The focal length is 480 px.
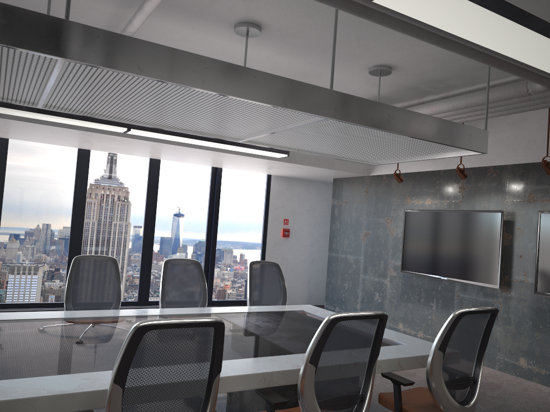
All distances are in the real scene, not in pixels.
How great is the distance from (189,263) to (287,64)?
7.90 feet

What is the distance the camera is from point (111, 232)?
782cm

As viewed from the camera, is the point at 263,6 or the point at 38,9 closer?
the point at 263,6

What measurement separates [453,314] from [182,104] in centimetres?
214

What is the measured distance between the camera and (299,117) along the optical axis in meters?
3.26

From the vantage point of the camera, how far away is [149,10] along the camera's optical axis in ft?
11.8

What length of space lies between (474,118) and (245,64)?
2407 millimetres

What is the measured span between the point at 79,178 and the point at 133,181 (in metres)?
0.86

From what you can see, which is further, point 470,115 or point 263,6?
point 470,115

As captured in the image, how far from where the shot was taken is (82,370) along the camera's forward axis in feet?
8.02

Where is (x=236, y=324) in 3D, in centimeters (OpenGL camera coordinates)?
(-31, -95, -382)

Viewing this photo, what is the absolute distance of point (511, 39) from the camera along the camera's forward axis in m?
2.09

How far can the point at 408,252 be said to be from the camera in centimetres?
705

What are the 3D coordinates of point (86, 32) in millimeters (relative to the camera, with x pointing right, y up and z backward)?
(-936, 864, -2367)

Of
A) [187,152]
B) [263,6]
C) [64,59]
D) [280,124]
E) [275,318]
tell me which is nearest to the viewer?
[64,59]

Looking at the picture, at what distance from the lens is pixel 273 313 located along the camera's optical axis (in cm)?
444

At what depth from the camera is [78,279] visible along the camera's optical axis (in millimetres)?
4290

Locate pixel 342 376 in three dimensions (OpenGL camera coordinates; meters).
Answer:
(0.36, -0.92, -2.56)

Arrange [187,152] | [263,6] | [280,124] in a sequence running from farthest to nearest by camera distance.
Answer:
[187,152], [263,6], [280,124]

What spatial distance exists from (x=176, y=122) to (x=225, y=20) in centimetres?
117

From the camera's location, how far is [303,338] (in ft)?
11.5

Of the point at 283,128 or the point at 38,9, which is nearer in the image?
the point at 283,128

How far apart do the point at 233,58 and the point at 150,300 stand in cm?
469
